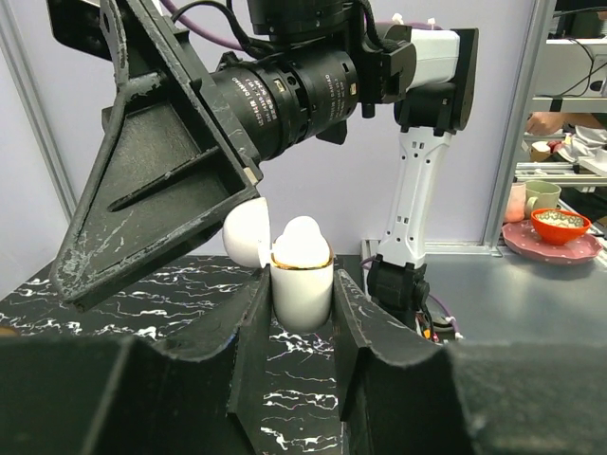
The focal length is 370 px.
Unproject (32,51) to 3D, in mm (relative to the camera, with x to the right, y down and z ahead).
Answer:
(-569, -375, 765)

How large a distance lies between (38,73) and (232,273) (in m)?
0.60

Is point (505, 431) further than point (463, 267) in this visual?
No

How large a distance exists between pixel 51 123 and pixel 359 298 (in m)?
0.97

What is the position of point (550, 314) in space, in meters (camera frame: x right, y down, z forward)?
(0.440, 0.149, 0.655)

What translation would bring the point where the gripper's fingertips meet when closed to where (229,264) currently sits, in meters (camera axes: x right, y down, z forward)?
(-0.170, 0.058, 0.691)

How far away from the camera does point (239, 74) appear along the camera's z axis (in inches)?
7.88

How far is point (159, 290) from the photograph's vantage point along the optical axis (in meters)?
0.76

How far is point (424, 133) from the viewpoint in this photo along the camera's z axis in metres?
0.48

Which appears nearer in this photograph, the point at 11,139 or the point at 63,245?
the point at 63,245

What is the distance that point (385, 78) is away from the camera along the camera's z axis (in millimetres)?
254

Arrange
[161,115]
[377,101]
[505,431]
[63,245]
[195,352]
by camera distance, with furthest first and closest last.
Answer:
[377,101] > [161,115] > [63,245] > [195,352] > [505,431]

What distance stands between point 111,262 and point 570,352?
0.14 metres

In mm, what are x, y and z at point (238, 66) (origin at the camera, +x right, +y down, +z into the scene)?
(-37, -92, 206)

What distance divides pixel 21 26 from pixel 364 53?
842mm

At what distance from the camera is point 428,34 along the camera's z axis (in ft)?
1.21

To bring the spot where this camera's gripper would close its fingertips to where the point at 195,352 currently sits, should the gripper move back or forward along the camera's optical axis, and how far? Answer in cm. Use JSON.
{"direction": "back", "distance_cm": 8.2}

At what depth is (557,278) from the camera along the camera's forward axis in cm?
74.8

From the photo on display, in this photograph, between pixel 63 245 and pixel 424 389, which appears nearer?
pixel 424 389

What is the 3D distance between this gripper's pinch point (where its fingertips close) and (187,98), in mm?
87

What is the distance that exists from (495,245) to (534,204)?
0.16 metres

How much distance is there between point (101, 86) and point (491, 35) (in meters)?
0.79

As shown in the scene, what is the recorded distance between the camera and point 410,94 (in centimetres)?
48.0

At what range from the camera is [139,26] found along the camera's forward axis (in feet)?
0.49

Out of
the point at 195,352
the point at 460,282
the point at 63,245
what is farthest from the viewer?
the point at 460,282

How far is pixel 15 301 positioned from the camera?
747mm

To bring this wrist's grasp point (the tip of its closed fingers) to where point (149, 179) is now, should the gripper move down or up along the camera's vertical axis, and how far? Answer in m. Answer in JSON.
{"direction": "up", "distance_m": 0.040}
